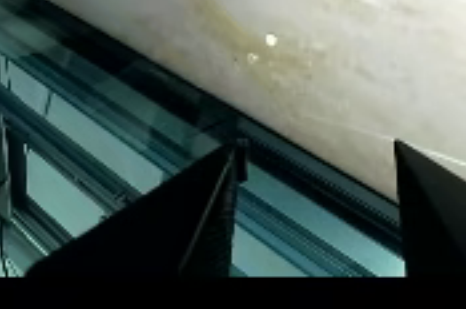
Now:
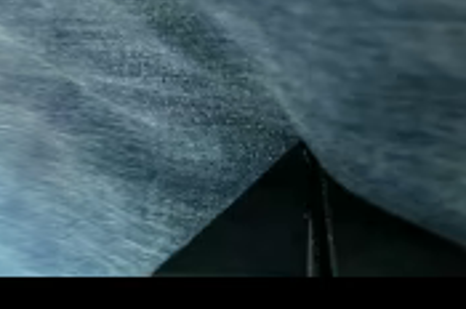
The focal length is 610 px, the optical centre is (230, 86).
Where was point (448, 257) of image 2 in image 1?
on the gripper
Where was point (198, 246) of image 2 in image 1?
on the gripper
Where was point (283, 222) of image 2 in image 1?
on the gripper
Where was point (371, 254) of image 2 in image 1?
on the gripper
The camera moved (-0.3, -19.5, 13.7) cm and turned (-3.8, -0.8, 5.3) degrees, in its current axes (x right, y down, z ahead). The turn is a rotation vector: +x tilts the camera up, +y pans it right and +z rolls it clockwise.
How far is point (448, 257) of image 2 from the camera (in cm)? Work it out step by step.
In image 1: it moves with the camera, so can't triangulate
Depth by eye ≈ 10.1 cm
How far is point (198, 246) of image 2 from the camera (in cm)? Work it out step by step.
In image 1: it moves with the camera, so can't triangulate
Depth by eye ≈ 10.5 cm
